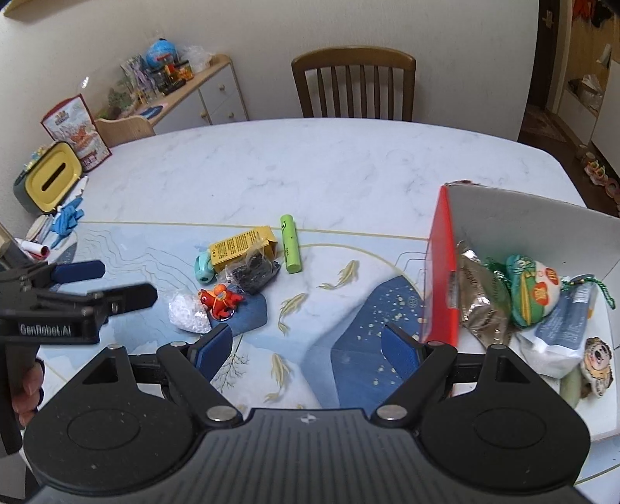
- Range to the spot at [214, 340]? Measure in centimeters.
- It's roughly 10.5 cm from the lens.
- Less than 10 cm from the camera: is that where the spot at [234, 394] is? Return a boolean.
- False
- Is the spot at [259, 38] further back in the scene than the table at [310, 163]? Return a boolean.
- True
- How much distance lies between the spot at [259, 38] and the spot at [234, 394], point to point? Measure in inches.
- approx 48.6 in
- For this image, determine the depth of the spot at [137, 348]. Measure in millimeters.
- Close to 298 mm.
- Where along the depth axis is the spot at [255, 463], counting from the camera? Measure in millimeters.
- Approximately 42 mm.
